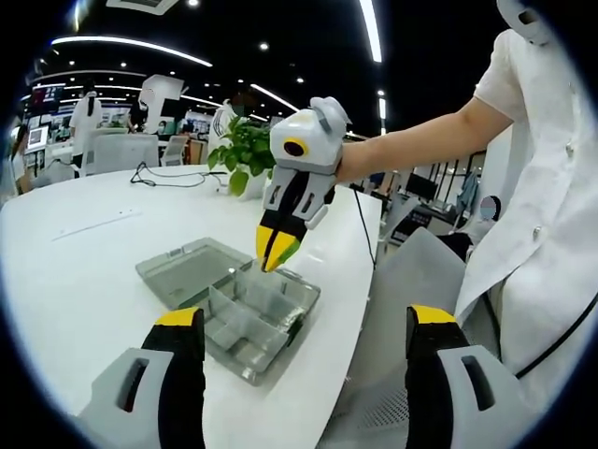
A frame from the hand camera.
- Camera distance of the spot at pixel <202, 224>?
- The spot at pixel <202, 224> sits about 17.7 inches away.
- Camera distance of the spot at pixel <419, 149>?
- The spot at pixel <419, 149> sits about 9.8 inches away.
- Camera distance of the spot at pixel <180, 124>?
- The spot at pixel <180, 124> sits about 115.4 inches away.
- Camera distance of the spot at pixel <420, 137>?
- The spot at pixel <420, 137> sits about 9.6 inches away.
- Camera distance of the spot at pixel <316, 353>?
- The spot at pixel <316, 353> sits about 8.3 inches away.
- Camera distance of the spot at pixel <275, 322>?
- The spot at pixel <275, 322> sits about 9.7 inches away.
